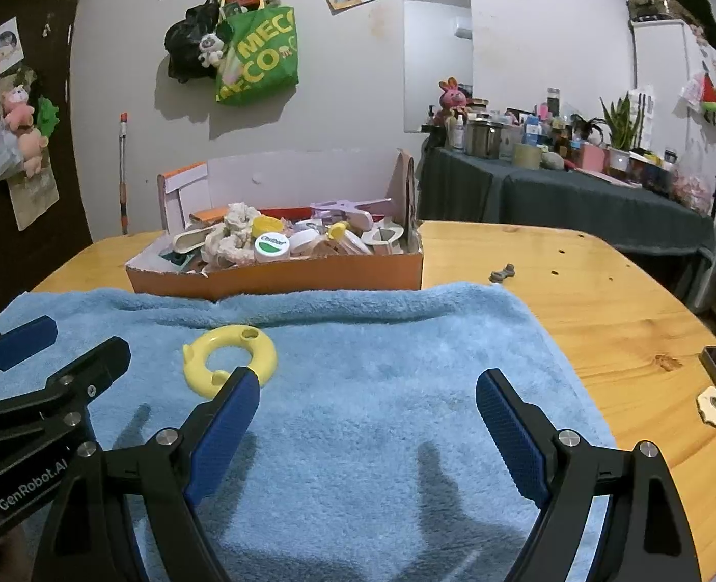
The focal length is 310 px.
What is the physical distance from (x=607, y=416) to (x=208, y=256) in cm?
36.3

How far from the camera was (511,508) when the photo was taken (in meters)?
0.108

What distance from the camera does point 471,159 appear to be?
84.4 centimetres

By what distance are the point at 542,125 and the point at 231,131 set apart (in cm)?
127.5

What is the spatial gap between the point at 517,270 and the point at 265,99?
121.2 centimetres

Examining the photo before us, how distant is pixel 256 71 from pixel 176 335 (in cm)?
111.1

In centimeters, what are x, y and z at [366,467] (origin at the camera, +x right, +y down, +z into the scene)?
(0.4, 8.7, 13.7)

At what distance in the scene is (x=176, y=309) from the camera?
24.1 centimetres

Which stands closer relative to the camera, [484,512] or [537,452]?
[537,452]

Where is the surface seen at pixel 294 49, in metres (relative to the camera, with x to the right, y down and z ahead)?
(-0.249, -0.912, 0.912)

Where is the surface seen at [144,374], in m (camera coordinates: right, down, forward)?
(-0.158, 0.062, 0.187)

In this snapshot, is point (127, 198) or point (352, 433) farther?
point (127, 198)

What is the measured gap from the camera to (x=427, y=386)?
18.3 cm

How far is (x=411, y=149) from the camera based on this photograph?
3.978 ft

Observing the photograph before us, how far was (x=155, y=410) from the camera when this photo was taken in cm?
16.1

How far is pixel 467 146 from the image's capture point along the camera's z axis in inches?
36.81

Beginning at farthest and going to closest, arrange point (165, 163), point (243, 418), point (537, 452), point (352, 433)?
point (165, 163)
point (352, 433)
point (243, 418)
point (537, 452)

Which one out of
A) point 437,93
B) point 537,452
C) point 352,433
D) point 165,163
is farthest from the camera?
point 165,163

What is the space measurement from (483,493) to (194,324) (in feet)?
0.775

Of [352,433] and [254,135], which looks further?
[254,135]

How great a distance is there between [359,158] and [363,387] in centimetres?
30.5

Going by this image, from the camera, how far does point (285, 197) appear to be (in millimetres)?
413

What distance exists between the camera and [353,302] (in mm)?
232
